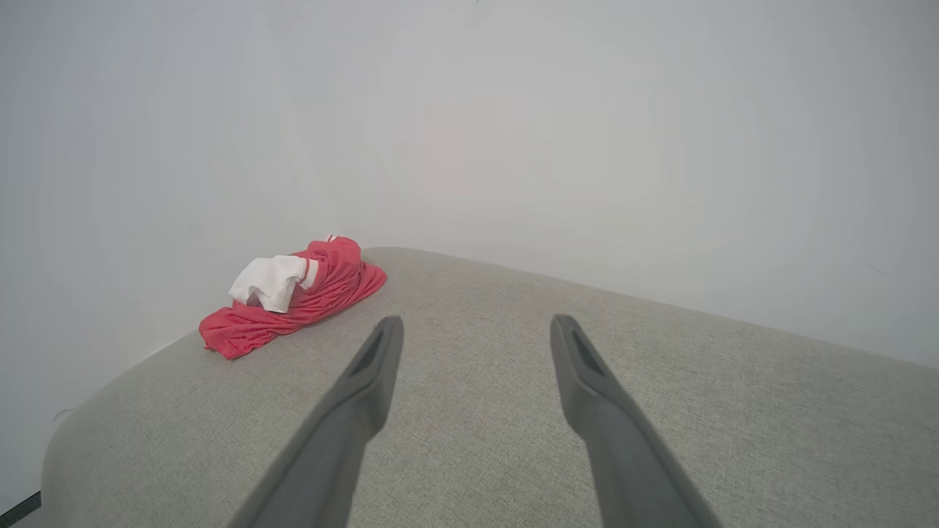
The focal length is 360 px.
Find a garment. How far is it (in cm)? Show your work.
Pixel: (268, 279)
Opposite edges: (266, 309), (279, 255)
Size in the image = √((279 - 266)² + (309 - 255)²) = 56 px
Physical size ≈ 6.2 cm
Depth = focal length × physical size / size in the image = 360 × 6.2 / 56 = 39.9 cm
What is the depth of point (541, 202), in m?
0.58
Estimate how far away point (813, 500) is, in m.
0.20
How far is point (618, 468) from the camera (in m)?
0.07
